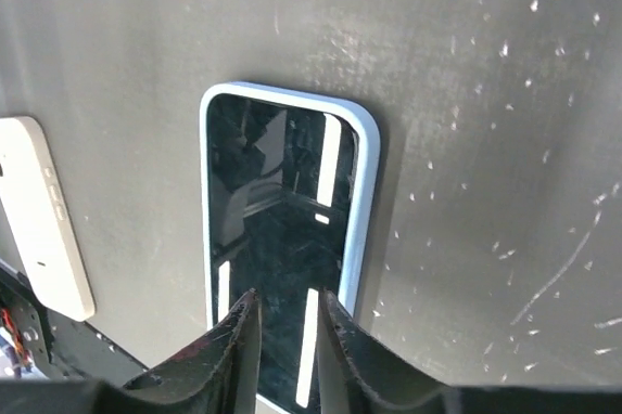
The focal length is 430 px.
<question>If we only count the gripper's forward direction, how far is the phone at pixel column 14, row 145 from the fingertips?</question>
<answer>roughly 14.8 centimeters</answer>
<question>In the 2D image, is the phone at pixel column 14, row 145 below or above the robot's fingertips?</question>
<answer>above</answer>
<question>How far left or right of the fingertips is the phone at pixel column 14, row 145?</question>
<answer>18.6 centimeters left</answer>
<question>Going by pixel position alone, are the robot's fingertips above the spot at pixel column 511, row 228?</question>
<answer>no</answer>
